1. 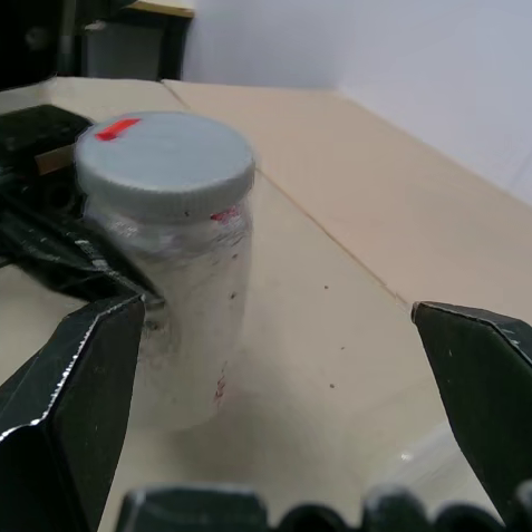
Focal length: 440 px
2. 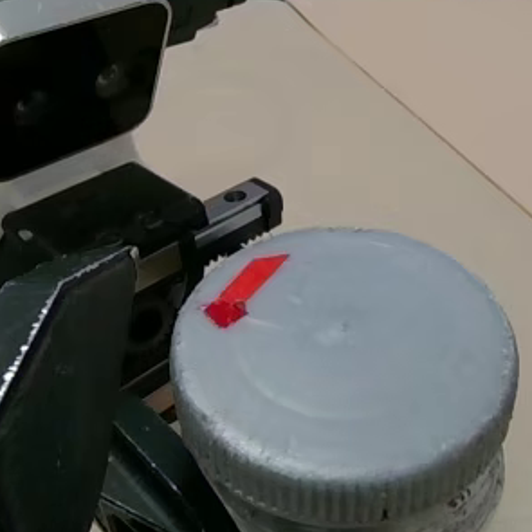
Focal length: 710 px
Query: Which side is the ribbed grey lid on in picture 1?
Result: Left.
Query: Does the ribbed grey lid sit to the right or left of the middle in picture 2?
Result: Right.
